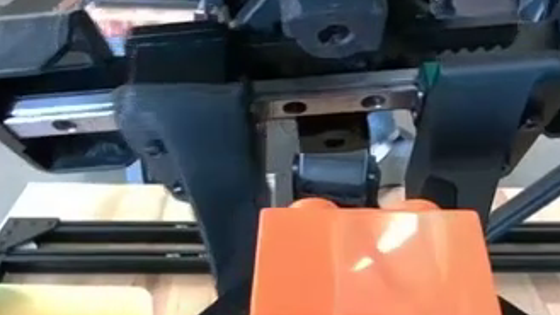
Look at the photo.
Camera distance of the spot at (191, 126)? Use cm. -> 13.0 cm
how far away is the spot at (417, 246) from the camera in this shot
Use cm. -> 7.8 cm
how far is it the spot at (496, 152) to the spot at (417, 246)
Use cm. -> 6.5 cm
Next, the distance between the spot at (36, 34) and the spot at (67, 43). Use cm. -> 0.9 cm
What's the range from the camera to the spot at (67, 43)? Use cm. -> 13.9 cm
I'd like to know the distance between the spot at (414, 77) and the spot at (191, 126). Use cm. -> 5.5 cm
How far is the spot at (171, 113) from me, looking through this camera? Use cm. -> 12.9 cm
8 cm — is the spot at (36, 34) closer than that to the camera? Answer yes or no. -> no
